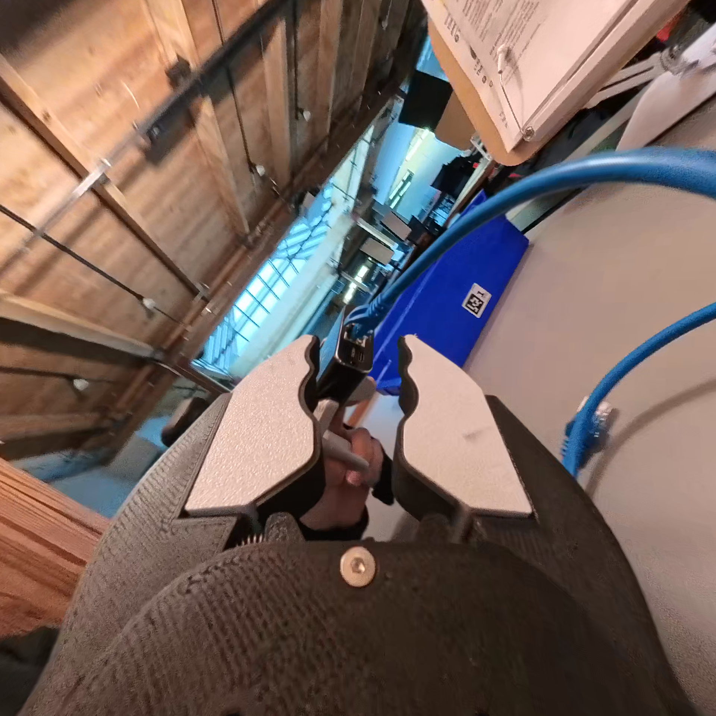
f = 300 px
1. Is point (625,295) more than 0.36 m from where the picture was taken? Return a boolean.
false
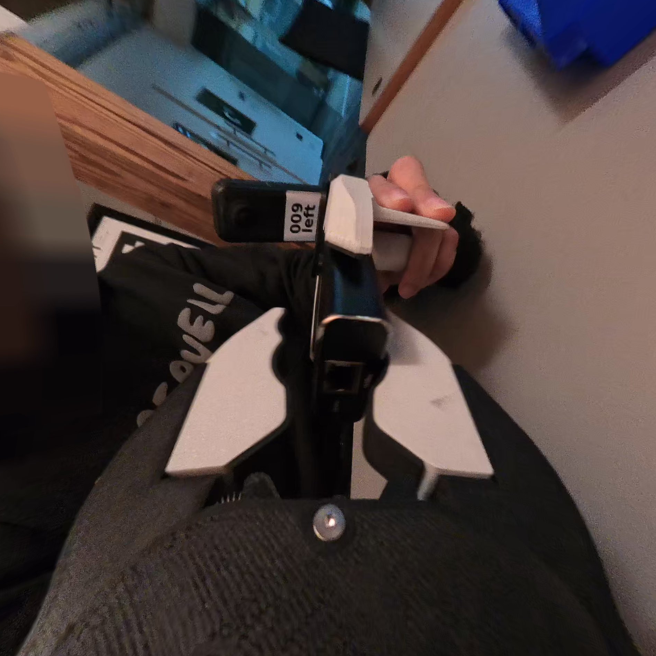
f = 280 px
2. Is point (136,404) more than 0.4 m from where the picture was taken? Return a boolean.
false
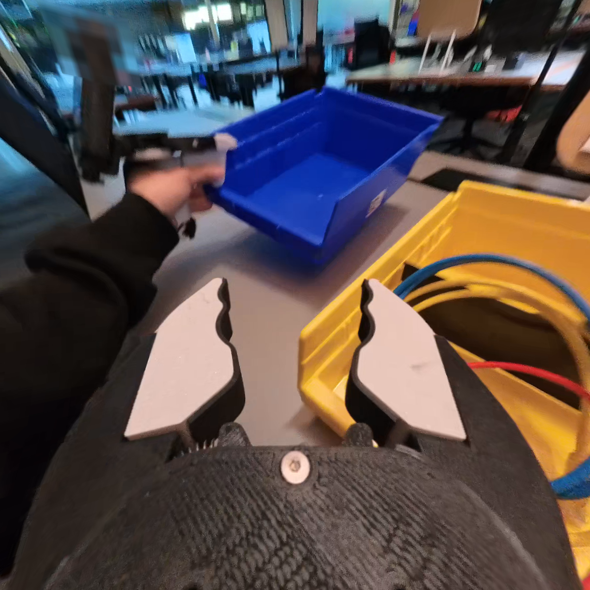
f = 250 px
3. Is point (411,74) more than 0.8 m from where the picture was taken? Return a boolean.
true
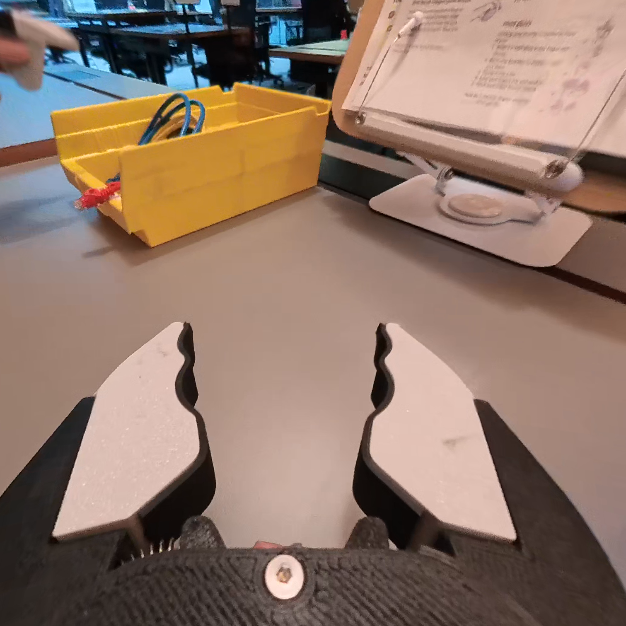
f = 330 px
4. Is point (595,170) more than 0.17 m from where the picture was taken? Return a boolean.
true
